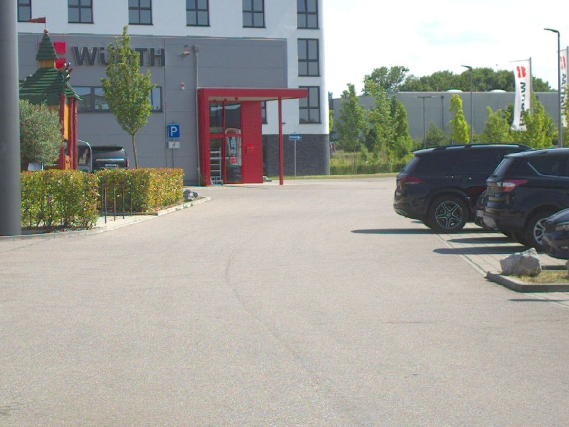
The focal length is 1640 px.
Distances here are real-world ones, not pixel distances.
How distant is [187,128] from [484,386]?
6231cm

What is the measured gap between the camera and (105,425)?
383 inches

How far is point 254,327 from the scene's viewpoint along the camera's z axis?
1557 cm

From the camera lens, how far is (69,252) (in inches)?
1047

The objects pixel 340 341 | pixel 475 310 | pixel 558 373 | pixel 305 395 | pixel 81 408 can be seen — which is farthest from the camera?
pixel 475 310

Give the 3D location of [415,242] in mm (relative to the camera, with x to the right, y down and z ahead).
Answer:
(2373, 519, 29794)

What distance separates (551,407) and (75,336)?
5.53 metres

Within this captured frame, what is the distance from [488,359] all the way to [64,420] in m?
4.39

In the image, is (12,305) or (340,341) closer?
(340,341)

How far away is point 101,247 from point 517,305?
37.6 ft

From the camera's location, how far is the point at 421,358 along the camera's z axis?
523 inches

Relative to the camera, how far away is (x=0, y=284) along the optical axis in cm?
2092

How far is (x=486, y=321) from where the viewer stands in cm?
1623

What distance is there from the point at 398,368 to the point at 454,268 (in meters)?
11.1

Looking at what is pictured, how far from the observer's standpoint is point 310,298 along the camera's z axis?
1880cm

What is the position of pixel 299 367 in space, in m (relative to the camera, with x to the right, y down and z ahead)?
(0.12, 1.18, 12.66)

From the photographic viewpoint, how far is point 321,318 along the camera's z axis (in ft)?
54.4

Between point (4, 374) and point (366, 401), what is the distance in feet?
9.54

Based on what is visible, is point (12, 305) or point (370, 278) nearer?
point (12, 305)

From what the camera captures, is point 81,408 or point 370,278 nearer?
point 81,408

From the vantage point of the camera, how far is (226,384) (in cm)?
1166

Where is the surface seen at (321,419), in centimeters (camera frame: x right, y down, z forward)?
(23, 126, 1012)

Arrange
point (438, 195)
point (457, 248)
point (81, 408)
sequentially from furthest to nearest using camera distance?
point (438, 195)
point (457, 248)
point (81, 408)
